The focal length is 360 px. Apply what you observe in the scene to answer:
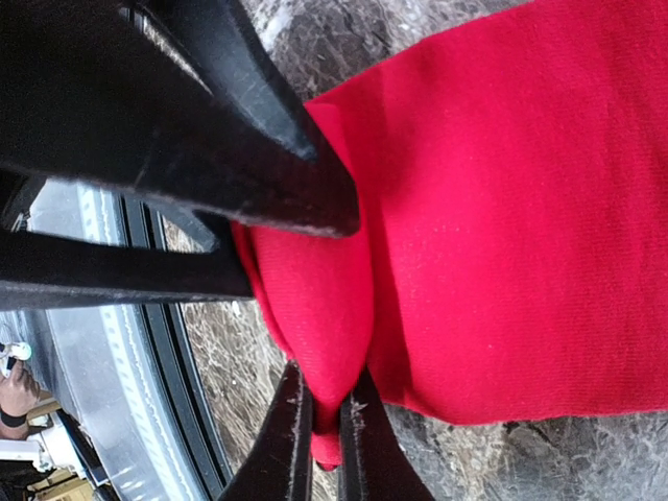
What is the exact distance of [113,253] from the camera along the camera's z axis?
0.056 metres

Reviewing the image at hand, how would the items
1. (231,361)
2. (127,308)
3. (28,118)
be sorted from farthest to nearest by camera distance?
(127,308) > (231,361) > (28,118)

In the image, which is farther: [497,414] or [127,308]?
[127,308]

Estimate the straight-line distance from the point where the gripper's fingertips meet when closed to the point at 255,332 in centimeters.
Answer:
4.4

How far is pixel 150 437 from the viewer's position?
21.3 cm

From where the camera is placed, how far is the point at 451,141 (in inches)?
2.51

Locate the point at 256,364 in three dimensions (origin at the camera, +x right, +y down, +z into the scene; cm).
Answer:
(-2.4, 4.0, 12.1)

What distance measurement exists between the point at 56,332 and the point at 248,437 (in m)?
0.463

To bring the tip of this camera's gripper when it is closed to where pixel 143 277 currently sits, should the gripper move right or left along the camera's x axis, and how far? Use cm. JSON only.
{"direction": "left", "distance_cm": 3.4}

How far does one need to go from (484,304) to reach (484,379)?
0.016 m

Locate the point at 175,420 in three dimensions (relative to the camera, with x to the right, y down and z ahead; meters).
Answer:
(-0.087, 0.100, 0.184)

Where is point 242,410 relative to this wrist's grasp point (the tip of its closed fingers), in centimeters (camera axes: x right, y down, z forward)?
(-3.4, 3.5, 5.2)

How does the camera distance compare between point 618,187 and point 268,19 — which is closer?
point 618,187

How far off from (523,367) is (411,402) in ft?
0.095

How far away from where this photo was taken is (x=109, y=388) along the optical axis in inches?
10.30

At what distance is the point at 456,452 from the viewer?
0.078 m

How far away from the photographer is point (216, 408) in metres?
0.147

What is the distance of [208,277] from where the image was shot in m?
0.071

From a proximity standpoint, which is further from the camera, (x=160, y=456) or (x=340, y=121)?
(x=160, y=456)

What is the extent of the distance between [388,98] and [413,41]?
1.5cm

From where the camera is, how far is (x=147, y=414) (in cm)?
20.4

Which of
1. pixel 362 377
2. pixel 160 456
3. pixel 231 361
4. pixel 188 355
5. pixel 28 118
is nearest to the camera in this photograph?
pixel 28 118

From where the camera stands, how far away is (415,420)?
84mm

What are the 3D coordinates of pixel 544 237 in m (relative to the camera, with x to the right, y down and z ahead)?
(0.040, -0.002, 0.056)

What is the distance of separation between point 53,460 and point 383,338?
3.332ft

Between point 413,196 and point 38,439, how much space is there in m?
1.039

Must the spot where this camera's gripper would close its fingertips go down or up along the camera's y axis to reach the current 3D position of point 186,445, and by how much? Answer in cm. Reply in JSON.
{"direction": "down", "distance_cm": 8.7}
